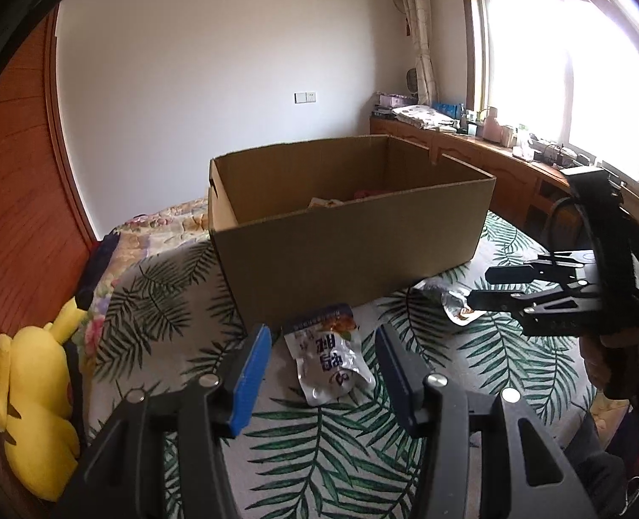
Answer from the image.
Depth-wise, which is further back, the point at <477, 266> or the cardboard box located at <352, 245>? The point at <477, 266>
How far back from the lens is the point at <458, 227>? 25.8 cm
